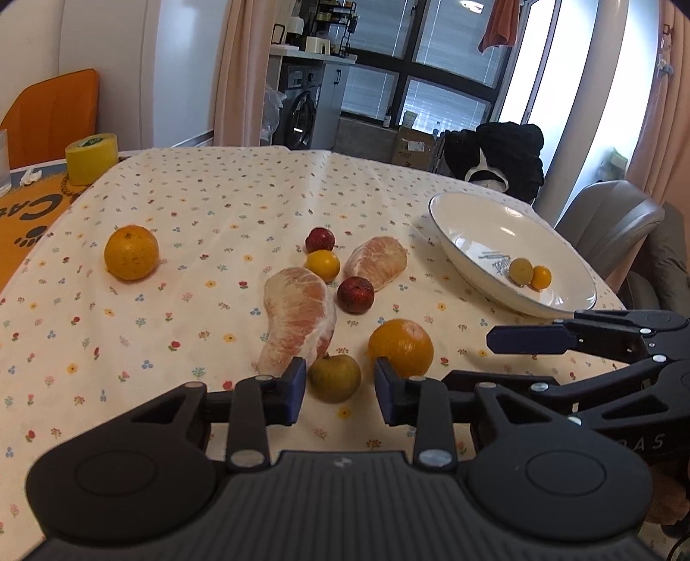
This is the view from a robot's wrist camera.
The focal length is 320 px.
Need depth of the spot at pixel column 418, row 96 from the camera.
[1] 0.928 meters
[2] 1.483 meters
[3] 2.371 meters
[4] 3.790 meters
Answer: 3
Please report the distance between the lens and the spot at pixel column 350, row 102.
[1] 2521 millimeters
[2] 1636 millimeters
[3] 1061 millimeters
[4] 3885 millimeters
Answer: 1
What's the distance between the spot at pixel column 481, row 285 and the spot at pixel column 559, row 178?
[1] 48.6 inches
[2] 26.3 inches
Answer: 1
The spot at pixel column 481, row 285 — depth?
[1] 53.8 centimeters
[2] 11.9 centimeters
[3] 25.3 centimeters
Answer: 3
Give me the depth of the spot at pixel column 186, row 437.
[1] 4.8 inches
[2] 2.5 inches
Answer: 2
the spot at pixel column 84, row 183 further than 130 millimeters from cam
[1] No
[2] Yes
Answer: 2
